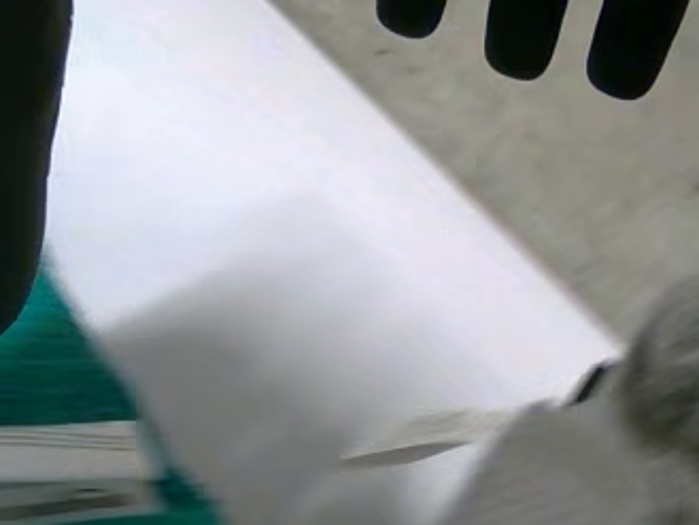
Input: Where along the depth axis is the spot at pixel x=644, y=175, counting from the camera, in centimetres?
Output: 55.4 cm.
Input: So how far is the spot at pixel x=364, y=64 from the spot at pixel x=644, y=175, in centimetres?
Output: 20.3 cm.
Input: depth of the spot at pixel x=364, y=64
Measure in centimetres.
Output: 57.3 cm.
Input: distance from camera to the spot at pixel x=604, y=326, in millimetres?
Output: 571 mm.
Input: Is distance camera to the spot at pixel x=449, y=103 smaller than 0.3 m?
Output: No.
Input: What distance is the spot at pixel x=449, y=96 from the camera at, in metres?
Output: 0.582 m.
